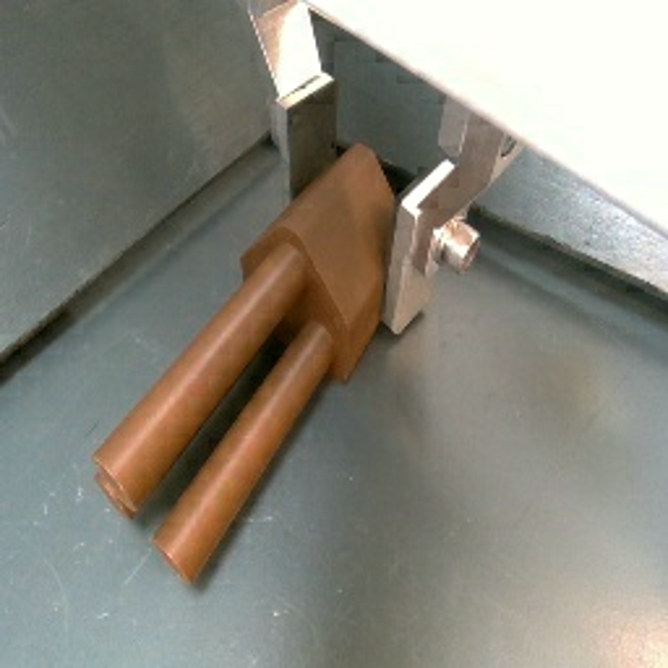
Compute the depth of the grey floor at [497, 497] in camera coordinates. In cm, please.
About 11.0 cm.
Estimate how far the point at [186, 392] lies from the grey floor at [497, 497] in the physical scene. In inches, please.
About 3.3 in.
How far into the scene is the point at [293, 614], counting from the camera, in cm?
About 9.5 cm.
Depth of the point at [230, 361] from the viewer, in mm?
About 107 mm.
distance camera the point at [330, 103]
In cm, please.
About 14.6 cm.
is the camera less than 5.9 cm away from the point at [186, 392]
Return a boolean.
False
